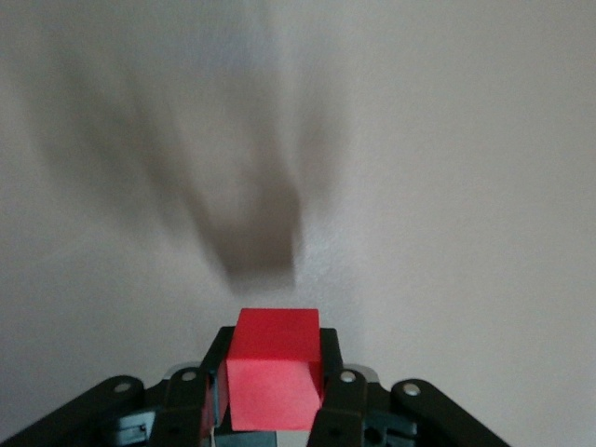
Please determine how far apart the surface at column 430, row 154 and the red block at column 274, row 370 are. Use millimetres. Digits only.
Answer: 126
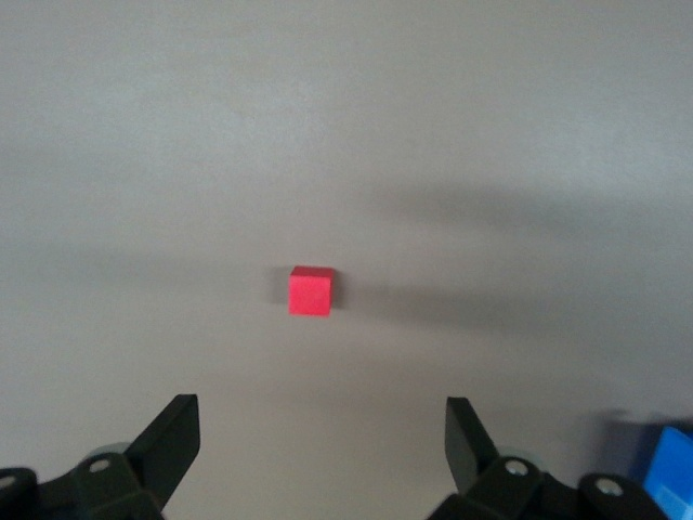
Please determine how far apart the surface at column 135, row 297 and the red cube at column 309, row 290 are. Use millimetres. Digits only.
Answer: 160
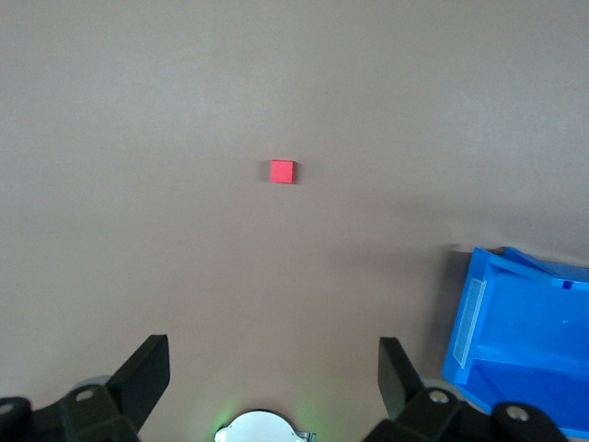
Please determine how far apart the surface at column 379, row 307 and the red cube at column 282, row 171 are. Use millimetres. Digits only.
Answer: 289
